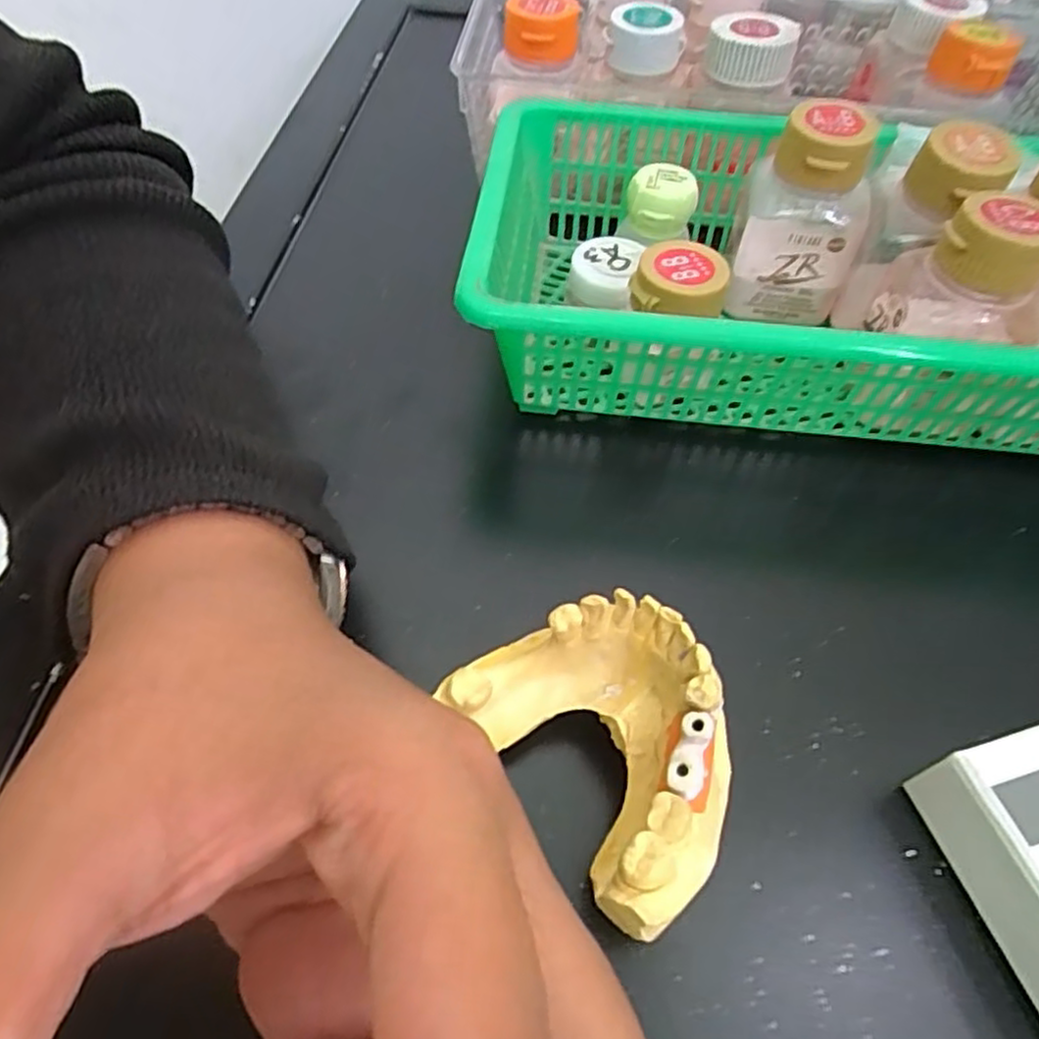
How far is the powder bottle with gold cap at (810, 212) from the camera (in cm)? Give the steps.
Edge pixels: (839, 100), (776, 324)
Physical span ≈ 8.3 cm
Apparent span = √((839 − 776)² + (324 − 100)²) = 233 px
Focal length ≈ 720 px
Depth = focal length × physical span / apparent span = 720 × 8.3 / 233 = 25.6 cm
